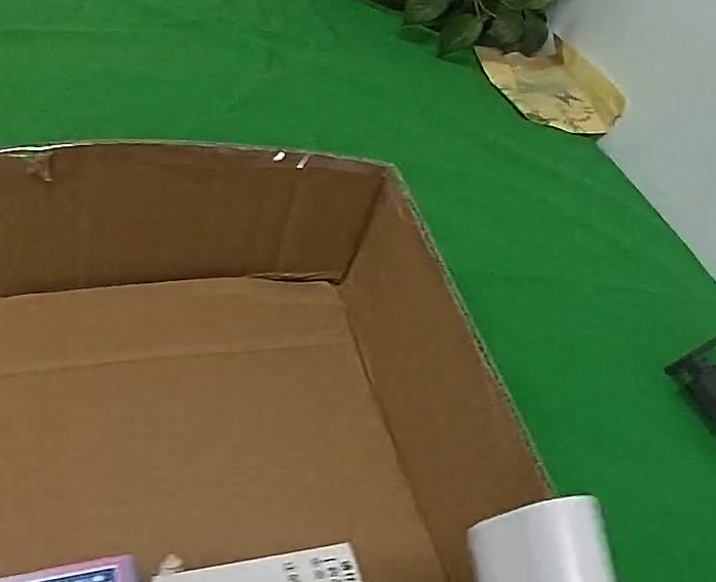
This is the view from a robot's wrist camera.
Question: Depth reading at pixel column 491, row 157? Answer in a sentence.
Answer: That's 52.5 cm.

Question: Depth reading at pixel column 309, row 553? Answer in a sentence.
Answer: That's 16.6 cm.

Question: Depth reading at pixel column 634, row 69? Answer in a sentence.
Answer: That's 63.2 cm.

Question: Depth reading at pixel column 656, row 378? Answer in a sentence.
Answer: That's 36.5 cm.

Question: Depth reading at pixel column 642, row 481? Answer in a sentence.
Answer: That's 29.2 cm.

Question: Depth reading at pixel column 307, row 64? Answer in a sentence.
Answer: That's 55.5 cm.

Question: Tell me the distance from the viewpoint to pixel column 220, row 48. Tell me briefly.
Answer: 53.6 cm, roughly.

